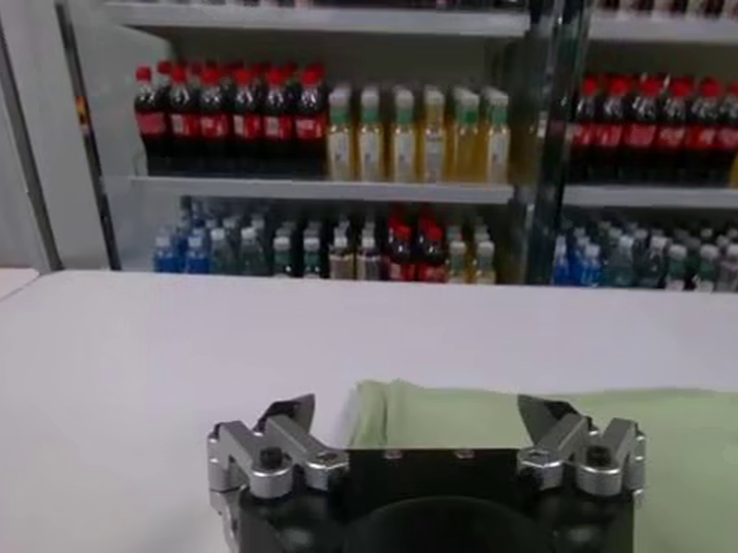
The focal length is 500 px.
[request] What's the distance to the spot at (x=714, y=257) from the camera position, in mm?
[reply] 1181 millimeters
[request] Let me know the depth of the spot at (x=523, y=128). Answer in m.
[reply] 1.076 meters
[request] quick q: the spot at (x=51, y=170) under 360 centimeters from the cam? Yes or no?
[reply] yes
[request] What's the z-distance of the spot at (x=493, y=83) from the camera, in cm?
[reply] 128.1 centimeters
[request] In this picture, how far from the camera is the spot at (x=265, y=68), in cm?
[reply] 117.6 centimeters
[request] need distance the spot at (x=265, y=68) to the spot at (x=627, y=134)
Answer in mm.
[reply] 862 millimeters
